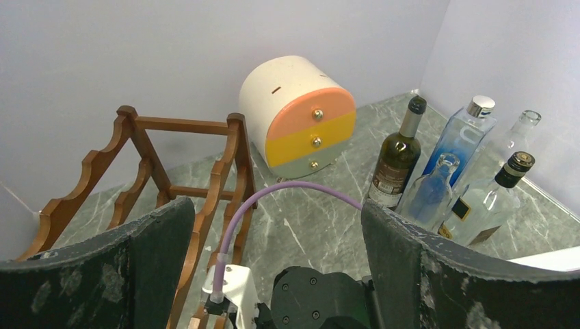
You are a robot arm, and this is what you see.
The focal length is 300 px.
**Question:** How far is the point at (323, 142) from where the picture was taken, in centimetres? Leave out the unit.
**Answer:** 68.2

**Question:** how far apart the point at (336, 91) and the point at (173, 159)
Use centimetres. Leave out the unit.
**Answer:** 46.1

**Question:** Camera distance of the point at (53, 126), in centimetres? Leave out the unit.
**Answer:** 60.5

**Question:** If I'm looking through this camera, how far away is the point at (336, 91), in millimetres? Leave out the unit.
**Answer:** 602

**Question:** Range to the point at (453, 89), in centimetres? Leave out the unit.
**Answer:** 91.5

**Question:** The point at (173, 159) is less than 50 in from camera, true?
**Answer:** yes

